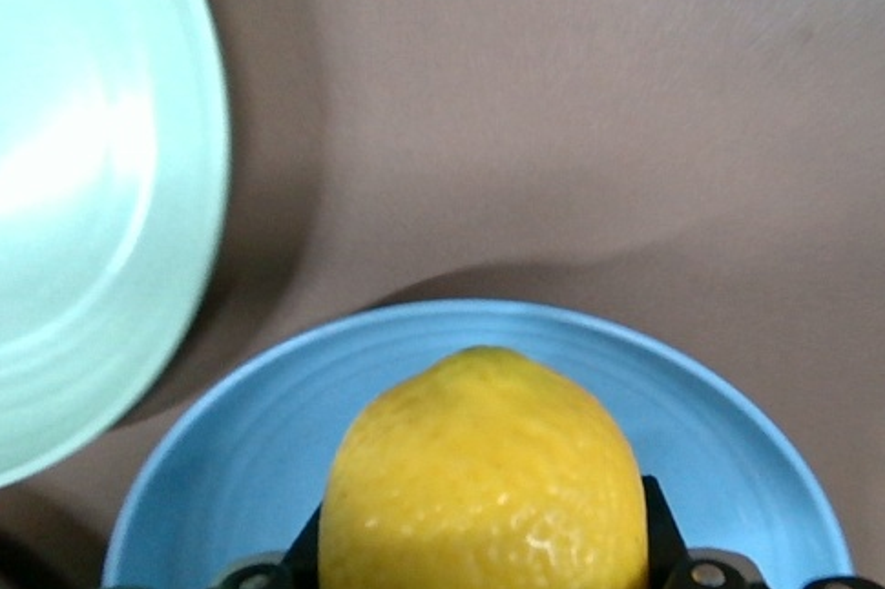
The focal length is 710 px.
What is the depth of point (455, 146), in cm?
18.1
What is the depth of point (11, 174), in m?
0.186
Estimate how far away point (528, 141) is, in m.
0.180
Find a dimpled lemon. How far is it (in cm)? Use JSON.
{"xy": [480, 557], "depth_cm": 10.8}
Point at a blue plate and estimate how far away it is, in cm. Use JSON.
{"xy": [230, 487], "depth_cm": 19.3}
